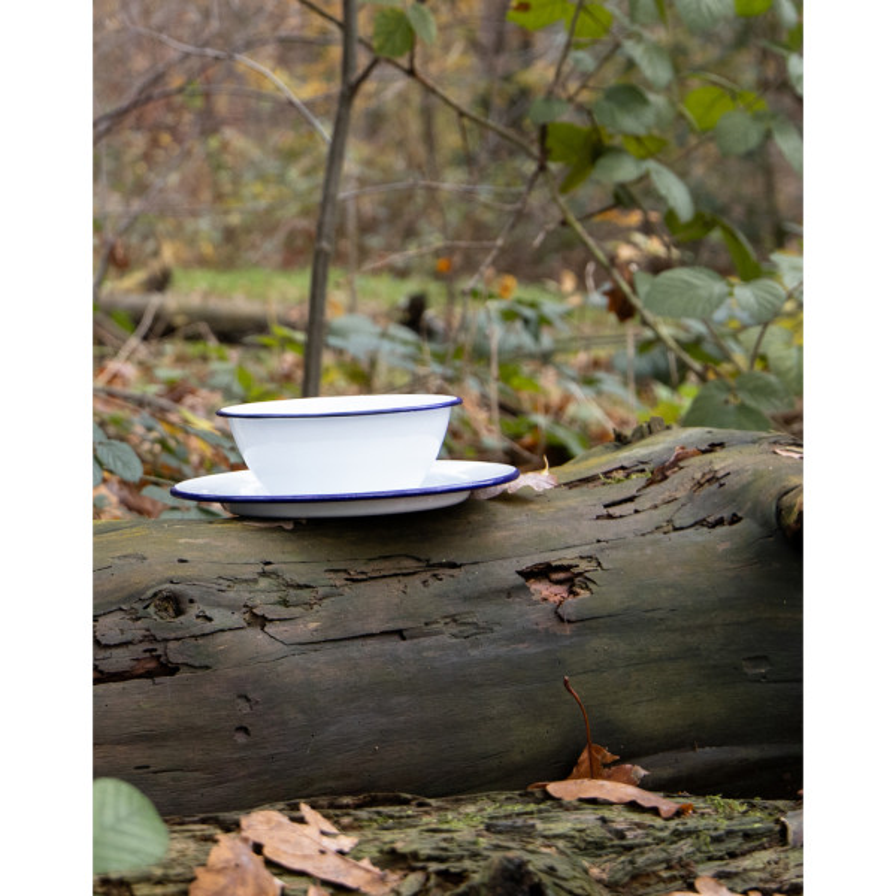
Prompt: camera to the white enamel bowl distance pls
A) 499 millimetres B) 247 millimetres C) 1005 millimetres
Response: C)

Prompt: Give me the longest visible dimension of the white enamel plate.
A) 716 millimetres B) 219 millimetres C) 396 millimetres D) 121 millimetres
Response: B)

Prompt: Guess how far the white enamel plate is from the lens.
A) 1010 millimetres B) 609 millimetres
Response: A)

